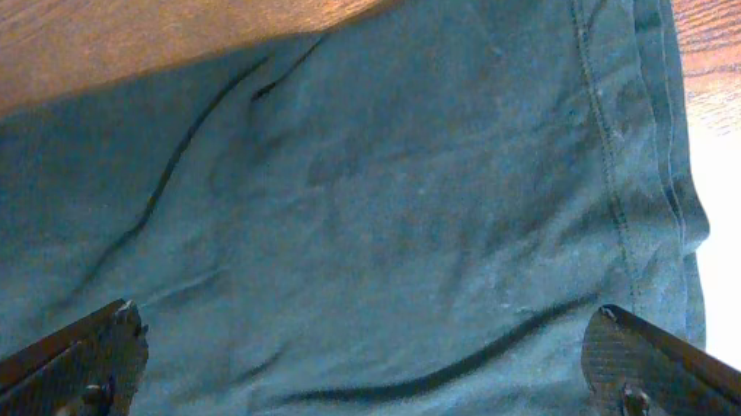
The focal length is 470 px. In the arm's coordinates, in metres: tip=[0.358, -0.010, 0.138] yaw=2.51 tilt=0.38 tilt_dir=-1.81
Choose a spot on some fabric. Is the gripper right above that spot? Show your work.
Fabric: pixel (370, 198)
Where the gripper would land: (409, 200)
Gap right in the image ≈ -0.020 m
Gap up in the image ≈ 0.000 m
Image right, in the arm's axes = (cos(yaw), sin(yaw)) = (cos(2.51), sin(2.51)) = (-0.807, 0.590)
Image up, in the arm's axes = (-sin(yaw), cos(yaw)) = (-0.590, -0.807)
Move = gap right * image right + gap up * image up = -0.020 * (-0.807, 0.590) + 0.000 * (-0.590, -0.807) = (0.016, -0.012) m
Target = tip + move = (0.358, -0.010) + (0.016, -0.012) = (0.374, -0.022) m
Length of the move = sqrt(0.016^2 + (-0.012)^2) = 0.02000 m
Lined up (within 0.02 m)? 0.02000 >= 0.02, so no
